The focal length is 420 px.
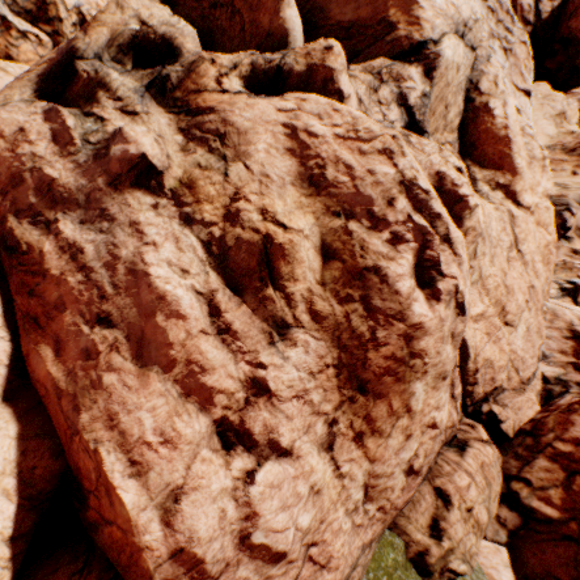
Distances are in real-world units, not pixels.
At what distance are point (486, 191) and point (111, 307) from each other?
8.79 metres

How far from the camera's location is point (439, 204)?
585 cm

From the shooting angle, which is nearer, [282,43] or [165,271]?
[165,271]

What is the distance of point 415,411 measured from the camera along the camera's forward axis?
18.6 feet

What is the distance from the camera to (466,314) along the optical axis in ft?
19.7

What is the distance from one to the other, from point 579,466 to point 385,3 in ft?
30.6

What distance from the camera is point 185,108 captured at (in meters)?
6.92

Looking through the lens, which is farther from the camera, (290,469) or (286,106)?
(286,106)

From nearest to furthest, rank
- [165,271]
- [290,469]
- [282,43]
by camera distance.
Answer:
1. [290,469]
2. [165,271]
3. [282,43]

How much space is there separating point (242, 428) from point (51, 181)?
14.4 feet

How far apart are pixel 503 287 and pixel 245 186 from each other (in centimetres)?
635

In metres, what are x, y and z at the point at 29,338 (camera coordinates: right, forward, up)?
(-3.56, 5.31, -0.66)

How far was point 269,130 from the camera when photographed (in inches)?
250

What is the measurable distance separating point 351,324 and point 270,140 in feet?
9.67

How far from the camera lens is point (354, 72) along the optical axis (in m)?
8.13

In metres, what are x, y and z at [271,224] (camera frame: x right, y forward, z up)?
(-0.26, 5.46, 0.82)

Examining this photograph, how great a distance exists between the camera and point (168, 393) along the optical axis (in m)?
4.78

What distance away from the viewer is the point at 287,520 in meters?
4.76

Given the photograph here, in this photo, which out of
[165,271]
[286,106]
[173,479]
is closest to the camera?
[173,479]

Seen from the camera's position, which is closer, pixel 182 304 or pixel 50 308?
pixel 182 304

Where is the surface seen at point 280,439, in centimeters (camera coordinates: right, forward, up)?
(-12, 491, -180)

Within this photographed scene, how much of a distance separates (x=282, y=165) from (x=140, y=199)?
204 centimetres

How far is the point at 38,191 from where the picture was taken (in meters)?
5.83
